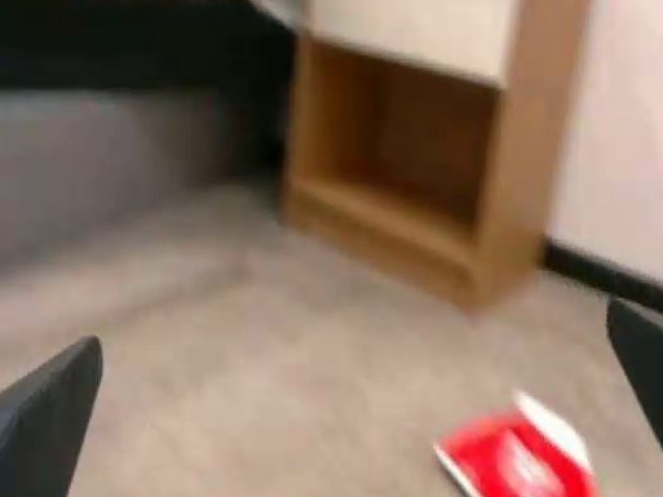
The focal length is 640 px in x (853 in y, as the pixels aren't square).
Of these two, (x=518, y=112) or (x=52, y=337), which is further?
(x=518, y=112)

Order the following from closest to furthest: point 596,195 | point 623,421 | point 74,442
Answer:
point 74,442
point 623,421
point 596,195

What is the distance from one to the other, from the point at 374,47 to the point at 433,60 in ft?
0.35

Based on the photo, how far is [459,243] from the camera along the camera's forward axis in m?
1.06

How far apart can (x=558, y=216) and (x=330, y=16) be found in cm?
52.1

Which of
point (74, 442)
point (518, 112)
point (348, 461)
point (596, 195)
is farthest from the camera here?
point (596, 195)

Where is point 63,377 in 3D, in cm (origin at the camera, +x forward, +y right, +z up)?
(10.9, -4.7, -1.7)

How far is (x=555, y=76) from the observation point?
3.505 feet

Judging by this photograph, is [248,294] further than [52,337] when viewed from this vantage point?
Yes

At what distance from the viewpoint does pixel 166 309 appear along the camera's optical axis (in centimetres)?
84.1

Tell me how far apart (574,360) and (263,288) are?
0.46 m

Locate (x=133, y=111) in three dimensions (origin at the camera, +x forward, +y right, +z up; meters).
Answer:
(1.017, -0.318, 0.165)

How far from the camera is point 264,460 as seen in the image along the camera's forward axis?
0.62m

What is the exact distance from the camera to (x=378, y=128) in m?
1.37

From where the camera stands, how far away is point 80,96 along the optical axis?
0.90 m

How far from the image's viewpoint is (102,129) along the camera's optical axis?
0.96m

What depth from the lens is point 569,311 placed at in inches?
43.20

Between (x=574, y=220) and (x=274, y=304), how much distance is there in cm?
62.1

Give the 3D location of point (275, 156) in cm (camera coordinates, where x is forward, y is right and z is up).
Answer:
(158.5, -13.9, 17.0)

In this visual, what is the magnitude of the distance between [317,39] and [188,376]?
58.6cm

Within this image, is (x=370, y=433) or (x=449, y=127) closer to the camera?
(x=370, y=433)

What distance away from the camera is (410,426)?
2.349 ft

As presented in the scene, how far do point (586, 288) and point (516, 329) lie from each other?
0.29 m
